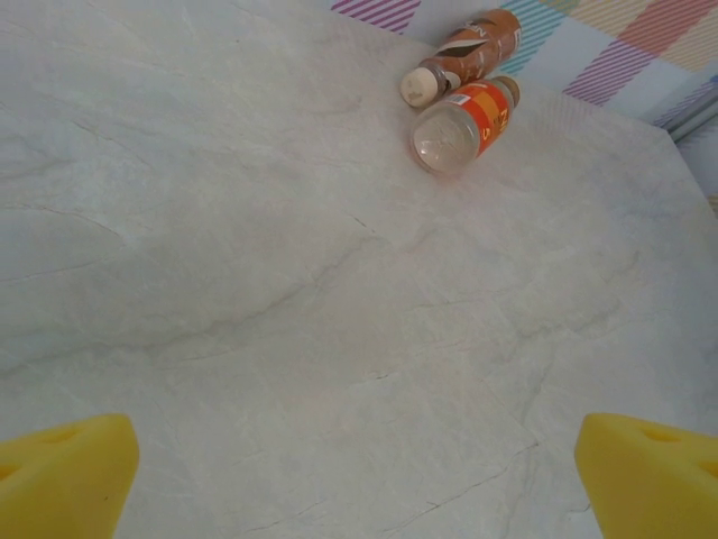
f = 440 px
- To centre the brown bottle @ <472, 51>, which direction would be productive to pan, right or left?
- right
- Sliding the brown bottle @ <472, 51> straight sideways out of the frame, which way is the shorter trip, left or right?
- right
